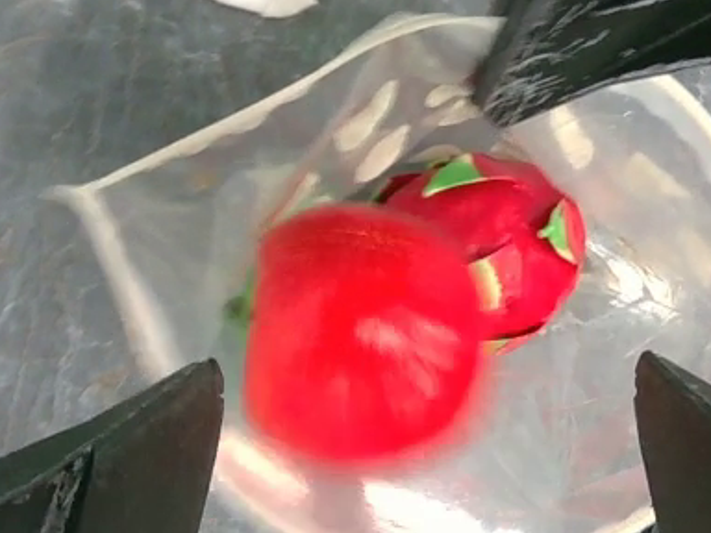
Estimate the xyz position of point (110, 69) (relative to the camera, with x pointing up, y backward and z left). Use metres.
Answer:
(0.097, -0.373, 0.120)

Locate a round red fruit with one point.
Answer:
(363, 334)

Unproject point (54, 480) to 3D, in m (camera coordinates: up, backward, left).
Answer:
(-0.025, -0.089, 0.035)

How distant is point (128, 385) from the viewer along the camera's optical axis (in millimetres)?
375

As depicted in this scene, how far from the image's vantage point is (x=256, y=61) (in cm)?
38.2

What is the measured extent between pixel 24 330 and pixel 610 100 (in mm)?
303

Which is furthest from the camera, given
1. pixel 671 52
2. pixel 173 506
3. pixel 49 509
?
pixel 671 52

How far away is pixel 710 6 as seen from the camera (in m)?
0.139

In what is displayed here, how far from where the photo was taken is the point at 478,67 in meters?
0.165

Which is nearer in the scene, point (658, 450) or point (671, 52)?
point (658, 450)

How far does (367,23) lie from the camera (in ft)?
1.278

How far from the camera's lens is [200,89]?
379 millimetres

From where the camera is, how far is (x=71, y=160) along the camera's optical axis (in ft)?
1.218

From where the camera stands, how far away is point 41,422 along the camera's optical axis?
370mm

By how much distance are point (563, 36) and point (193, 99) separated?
0.877 ft

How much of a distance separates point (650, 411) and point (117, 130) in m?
0.312

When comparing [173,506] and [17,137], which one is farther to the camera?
[17,137]

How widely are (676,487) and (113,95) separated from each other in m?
0.333
